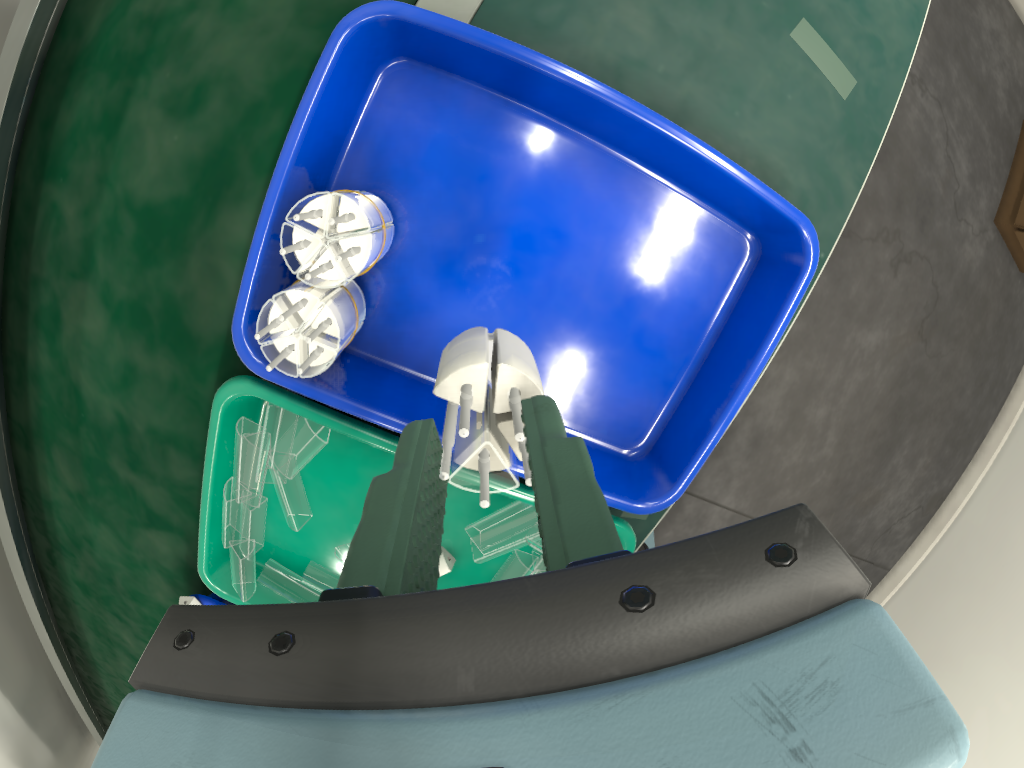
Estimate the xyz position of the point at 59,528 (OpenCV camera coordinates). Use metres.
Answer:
(-0.513, 0.164, 0.347)

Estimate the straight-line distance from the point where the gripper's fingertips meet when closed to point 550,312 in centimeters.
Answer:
14.3

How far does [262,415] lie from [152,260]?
138 millimetres

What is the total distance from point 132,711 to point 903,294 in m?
1.631

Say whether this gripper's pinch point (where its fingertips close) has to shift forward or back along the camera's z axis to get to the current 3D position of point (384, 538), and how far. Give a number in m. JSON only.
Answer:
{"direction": "back", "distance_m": 0.056}

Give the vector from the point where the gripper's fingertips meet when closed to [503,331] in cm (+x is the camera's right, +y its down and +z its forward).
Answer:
(0.6, -3.7, 3.9)

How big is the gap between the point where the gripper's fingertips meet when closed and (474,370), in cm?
2.1

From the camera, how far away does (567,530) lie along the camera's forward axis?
8.7cm

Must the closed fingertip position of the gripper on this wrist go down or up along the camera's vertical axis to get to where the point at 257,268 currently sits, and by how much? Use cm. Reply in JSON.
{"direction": "up", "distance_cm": 7.7}

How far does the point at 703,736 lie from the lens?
35 millimetres

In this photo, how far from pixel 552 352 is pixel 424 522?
191 millimetres

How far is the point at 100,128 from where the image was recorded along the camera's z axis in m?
0.212

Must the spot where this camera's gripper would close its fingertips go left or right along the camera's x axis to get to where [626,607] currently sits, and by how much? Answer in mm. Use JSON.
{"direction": "right", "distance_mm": 23}

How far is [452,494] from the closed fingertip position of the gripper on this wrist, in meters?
0.188

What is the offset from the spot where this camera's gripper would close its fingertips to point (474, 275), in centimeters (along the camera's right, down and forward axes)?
(-1.2, -7.8, 11.6)

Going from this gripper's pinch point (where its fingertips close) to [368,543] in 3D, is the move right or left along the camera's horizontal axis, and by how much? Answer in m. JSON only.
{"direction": "left", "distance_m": 0.022}

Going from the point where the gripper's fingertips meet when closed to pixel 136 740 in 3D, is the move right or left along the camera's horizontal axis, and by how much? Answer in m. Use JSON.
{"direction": "left", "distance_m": 0.043}

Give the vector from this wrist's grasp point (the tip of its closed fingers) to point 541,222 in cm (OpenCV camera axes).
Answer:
(2.6, -10.7, 10.6)

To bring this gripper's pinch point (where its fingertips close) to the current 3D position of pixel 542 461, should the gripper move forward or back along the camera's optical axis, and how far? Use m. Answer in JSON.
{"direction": "back", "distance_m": 0.039}

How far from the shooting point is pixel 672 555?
0.060m
